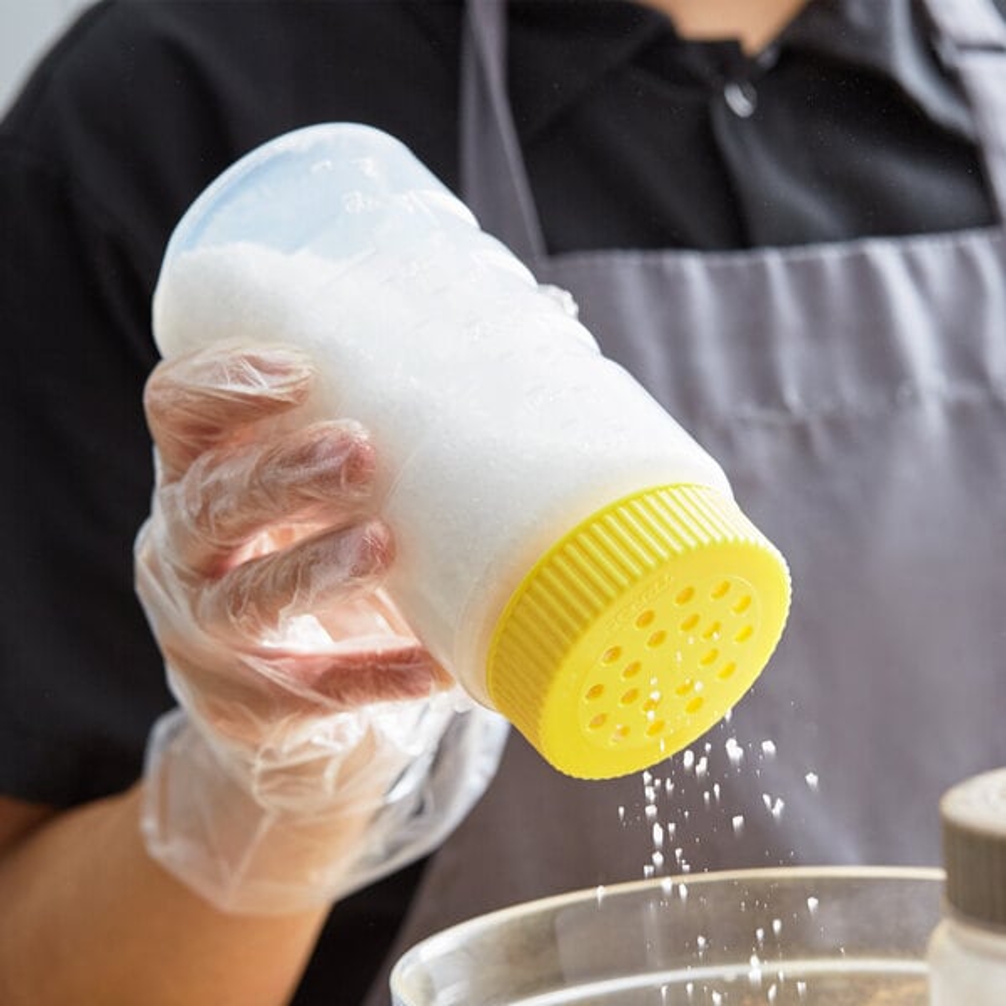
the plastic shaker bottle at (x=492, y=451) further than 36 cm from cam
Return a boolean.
true

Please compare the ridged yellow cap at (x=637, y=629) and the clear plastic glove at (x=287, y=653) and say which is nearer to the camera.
the ridged yellow cap

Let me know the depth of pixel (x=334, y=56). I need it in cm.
100.8 cm

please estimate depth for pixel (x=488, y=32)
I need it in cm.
99.3 cm

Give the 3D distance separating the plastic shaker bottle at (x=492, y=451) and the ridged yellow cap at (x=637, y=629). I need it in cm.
5.2 cm

